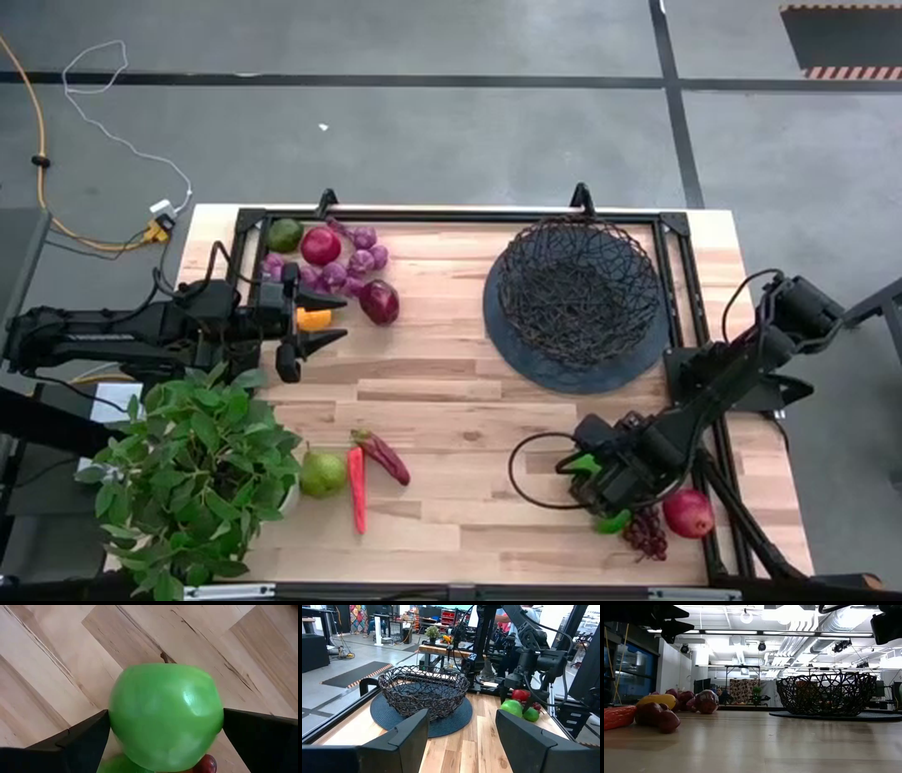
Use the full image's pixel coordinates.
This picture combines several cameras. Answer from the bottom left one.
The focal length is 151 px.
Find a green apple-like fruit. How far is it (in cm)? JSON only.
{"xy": [165, 714], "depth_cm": 7.9}
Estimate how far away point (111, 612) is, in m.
0.144
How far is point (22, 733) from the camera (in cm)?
17.6
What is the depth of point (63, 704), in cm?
16.5
